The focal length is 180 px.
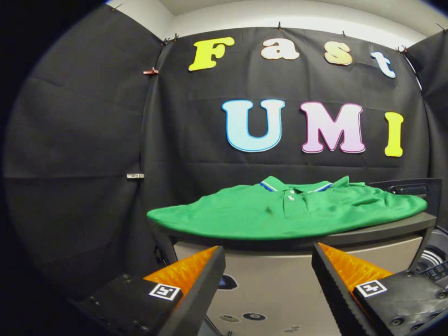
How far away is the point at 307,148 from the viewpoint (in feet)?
2.81

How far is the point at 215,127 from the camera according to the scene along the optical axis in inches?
36.11

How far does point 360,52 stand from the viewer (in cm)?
69.1

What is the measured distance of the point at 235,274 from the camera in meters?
0.22

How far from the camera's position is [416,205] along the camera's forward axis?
0.14m

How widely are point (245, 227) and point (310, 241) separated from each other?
7.9 cm

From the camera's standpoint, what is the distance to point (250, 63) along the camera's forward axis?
2.835 ft

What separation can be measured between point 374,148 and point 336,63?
63.5 cm

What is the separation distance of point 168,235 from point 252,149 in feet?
2.40

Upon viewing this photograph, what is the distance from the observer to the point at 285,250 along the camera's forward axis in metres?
0.19

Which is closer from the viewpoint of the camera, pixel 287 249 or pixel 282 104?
pixel 287 249

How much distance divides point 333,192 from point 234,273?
233 mm

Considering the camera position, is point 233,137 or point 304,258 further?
point 233,137

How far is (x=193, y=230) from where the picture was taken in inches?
8.01

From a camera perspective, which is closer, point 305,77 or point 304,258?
point 304,258

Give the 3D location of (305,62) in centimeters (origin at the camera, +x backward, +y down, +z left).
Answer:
(-80.3, -70.9, -42.5)

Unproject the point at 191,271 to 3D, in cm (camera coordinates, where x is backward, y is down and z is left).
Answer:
(-10.1, 7.6, 2.6)
